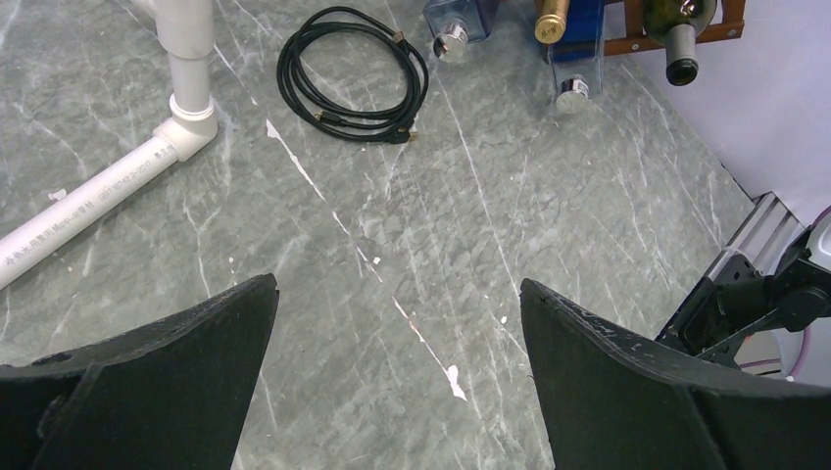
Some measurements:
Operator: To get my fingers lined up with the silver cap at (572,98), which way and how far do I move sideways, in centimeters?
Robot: Right: 18.2 cm.
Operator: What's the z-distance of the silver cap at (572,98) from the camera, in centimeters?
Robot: 47.7 cm.
